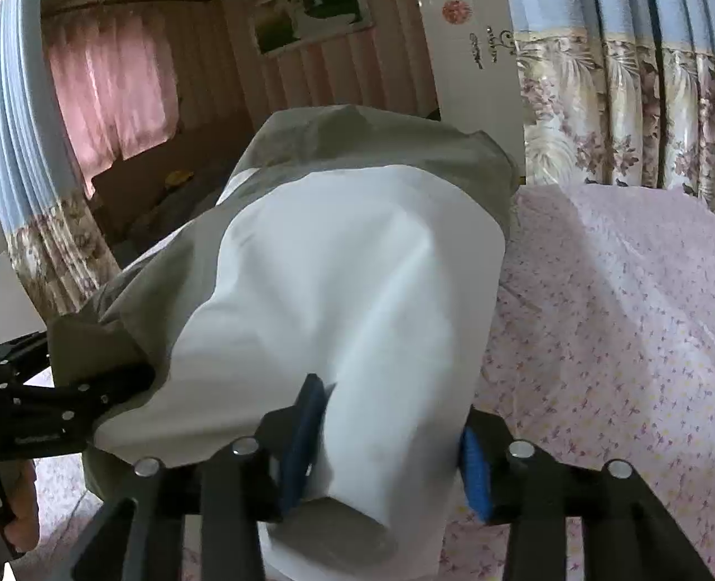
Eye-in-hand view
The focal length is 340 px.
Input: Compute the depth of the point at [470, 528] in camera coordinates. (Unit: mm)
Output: Around 122 millimetres.
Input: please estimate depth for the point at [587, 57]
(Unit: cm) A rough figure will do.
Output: Around 30 centimetres.
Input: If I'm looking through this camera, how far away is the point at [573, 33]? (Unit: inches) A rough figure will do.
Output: Around 11 inches.
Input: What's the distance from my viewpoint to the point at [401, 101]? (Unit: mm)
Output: Around 2856 millimetres.
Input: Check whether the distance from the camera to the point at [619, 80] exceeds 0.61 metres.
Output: No.
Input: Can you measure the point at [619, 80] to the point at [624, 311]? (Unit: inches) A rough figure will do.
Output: Around 14 inches.
